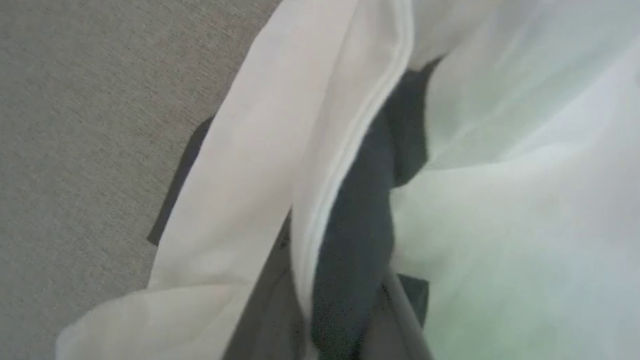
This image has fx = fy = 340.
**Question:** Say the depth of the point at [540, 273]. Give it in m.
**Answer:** Approximately 0.129 m.

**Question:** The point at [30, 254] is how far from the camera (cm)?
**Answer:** It's roughly 15.8 cm from the lens.

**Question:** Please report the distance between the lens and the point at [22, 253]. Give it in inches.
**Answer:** Somewhere near 6.3 in.

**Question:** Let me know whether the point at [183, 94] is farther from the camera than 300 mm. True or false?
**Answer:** False

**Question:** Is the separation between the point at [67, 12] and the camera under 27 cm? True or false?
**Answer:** True

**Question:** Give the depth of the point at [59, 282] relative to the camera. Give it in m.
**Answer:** Maybe 0.156 m.

